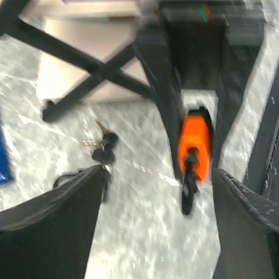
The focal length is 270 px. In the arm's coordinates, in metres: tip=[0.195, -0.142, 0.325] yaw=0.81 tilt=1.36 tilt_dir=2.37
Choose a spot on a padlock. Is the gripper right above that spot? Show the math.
Padlock: at (196, 143)
Where the gripper would land: (157, 244)
Offset right in the picture ≈ 0.025 m
Offset up in the picture ≈ 0.029 m
Picture right, in the arm's axes = (cos(yaw), sin(yaw)) = (cos(0.81), sin(0.81)) = (0.689, 0.724)
Picture up, in the arm's axes = (-sin(yaw), cos(yaw)) = (-0.724, 0.689)
Move = offset right × picture right + offset up × picture up = 0.025 × (0.689, 0.724) + 0.029 × (-0.724, 0.689) = (-0.004, 0.038) m
New position = tip + move = (0.195, -0.142) + (-0.004, 0.038) = (0.191, -0.104) m
Length of the move = √((-0.004)² + 0.038²) = 0.038 m
Lined up (within 0.02 m)? 0.038 ≥ 0.02, so no
